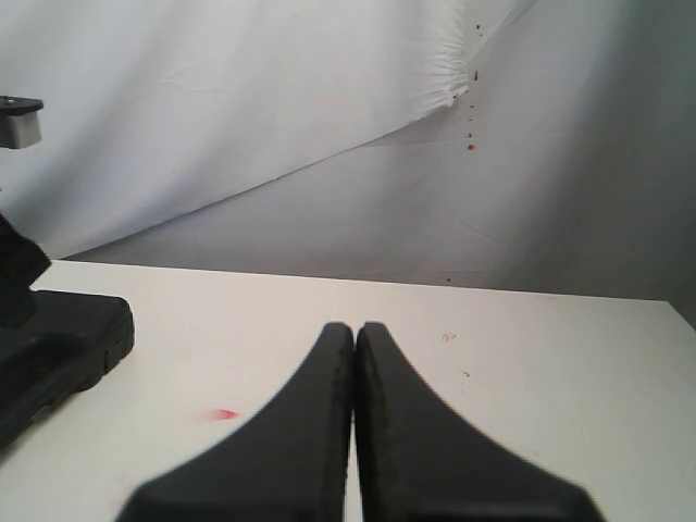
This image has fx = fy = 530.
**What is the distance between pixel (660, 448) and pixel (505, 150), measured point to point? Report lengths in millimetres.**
540

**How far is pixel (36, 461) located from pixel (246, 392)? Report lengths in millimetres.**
167

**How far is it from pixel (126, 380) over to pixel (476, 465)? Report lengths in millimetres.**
502

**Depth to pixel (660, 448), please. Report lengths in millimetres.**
438

